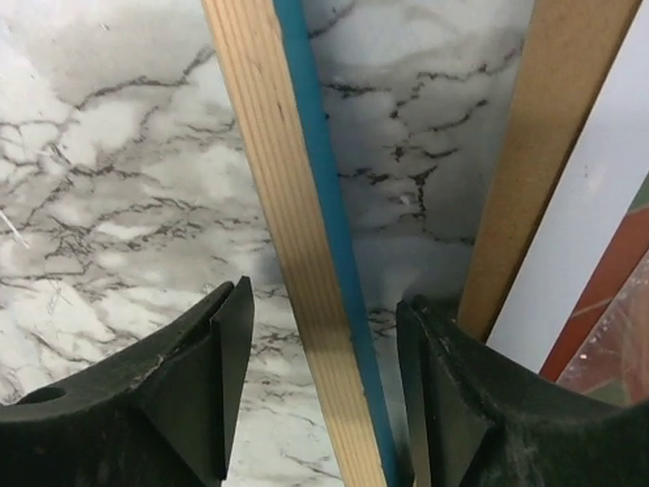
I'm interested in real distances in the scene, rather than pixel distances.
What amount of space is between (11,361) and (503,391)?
22.0 cm

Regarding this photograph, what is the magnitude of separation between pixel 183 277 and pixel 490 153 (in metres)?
0.104

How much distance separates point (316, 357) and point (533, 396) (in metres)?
0.078

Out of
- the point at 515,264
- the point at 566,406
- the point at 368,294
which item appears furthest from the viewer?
the point at 368,294

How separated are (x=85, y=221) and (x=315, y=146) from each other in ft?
0.298

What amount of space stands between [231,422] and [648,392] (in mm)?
116

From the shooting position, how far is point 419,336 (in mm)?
111

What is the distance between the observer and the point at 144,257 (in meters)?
0.170

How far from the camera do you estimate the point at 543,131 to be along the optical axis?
108mm

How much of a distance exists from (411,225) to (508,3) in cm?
5.8

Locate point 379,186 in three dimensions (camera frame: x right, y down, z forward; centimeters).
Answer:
(1.4, -1.5, 13.4)

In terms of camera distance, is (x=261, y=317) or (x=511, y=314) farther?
(x=261, y=317)

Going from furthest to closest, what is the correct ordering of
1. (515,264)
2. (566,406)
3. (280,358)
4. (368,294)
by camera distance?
(280,358), (368,294), (515,264), (566,406)

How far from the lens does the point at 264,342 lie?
0.578 ft

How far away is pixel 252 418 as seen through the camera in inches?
7.87

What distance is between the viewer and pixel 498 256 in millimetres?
125

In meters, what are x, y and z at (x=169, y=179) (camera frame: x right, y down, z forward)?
(-0.045, -0.019, 0.151)

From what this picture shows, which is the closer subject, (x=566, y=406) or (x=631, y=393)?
(x=566, y=406)

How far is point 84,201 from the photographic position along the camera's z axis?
0.164 meters

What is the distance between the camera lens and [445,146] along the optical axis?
124mm

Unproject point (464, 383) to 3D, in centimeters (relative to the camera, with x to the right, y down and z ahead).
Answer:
(2.3, 2.3, 8.2)

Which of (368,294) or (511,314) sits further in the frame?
(368,294)

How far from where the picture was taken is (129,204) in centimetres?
16.0
